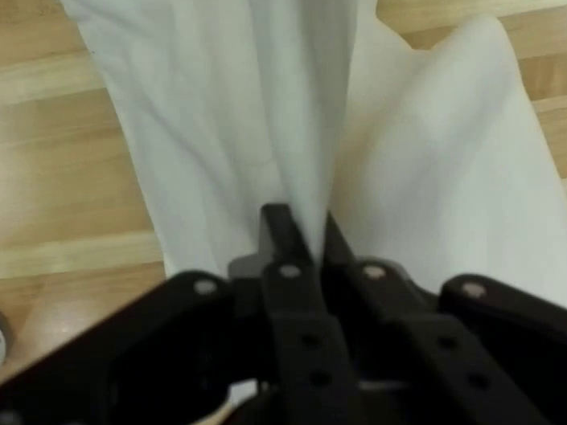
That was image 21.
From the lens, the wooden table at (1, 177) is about 15.8 inches away.
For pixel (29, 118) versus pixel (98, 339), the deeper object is pixel (29, 118).
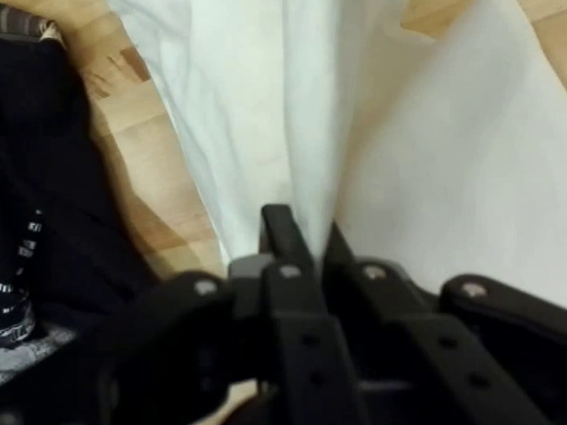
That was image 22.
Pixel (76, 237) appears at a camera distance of 17.3 inches.
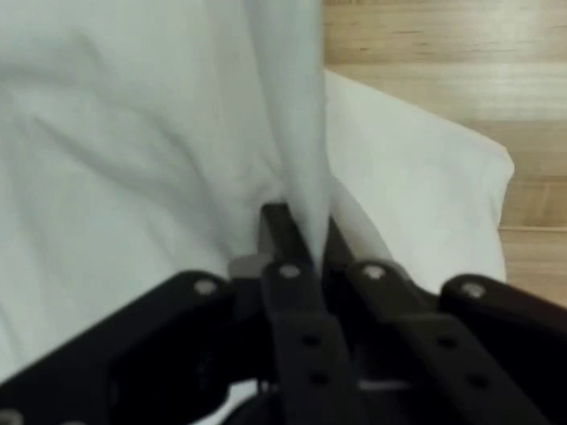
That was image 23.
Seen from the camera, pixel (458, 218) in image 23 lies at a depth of 11.0 inches.
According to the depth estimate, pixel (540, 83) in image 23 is 11.2 inches from the camera.
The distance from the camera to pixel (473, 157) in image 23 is 11.2 inches.
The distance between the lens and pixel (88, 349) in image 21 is 3.8 inches.
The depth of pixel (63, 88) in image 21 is 14.7 inches.
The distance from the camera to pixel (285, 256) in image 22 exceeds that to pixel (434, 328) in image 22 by 1.3 inches.
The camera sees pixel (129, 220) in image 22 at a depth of 18.1 inches.
